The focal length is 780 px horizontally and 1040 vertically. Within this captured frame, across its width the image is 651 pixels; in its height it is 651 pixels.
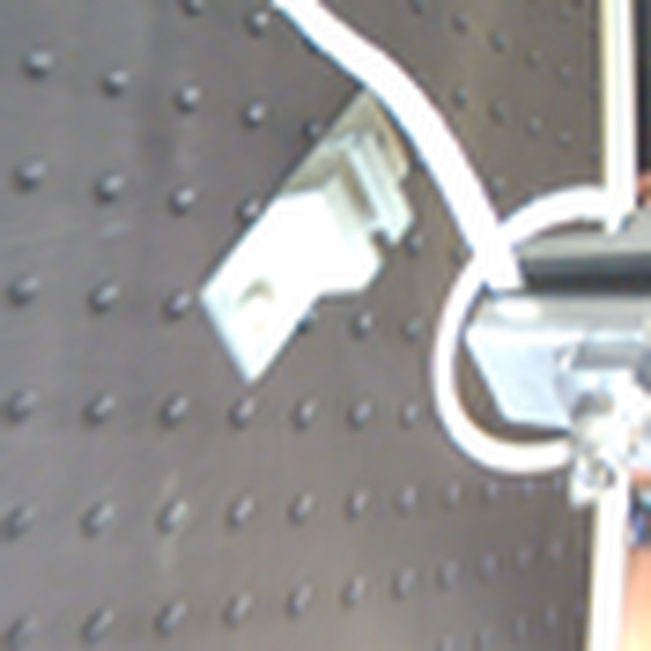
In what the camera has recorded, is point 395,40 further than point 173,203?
Yes

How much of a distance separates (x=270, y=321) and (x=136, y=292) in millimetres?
46

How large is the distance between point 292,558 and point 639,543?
38.2 centimetres

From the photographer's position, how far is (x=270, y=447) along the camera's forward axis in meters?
0.26

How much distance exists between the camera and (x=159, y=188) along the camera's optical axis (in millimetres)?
231

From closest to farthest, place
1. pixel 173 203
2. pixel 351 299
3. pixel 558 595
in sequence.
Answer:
pixel 173 203
pixel 351 299
pixel 558 595

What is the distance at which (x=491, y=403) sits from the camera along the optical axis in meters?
0.32

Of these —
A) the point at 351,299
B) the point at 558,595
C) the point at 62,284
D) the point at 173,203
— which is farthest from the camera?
the point at 558,595

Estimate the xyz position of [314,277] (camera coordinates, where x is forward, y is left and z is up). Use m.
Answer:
(0.260, 0.004, 0.012)

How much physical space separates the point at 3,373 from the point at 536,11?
263mm

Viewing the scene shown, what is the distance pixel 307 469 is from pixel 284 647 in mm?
47

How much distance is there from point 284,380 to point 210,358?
0.03 m

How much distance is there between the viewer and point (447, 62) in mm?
306

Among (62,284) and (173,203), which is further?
(173,203)

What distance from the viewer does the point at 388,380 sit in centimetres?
28.7

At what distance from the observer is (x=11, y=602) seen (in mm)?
203

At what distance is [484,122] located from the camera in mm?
320

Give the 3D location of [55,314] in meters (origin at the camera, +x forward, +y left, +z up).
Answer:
(0.212, 0.077, 0.002)

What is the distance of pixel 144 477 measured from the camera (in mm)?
229

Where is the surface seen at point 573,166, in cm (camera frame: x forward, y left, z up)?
(35.8, -11.9, 5.8)

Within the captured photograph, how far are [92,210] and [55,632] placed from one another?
3.66 inches

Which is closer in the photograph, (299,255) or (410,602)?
(299,255)

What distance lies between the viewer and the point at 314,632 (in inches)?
10.50
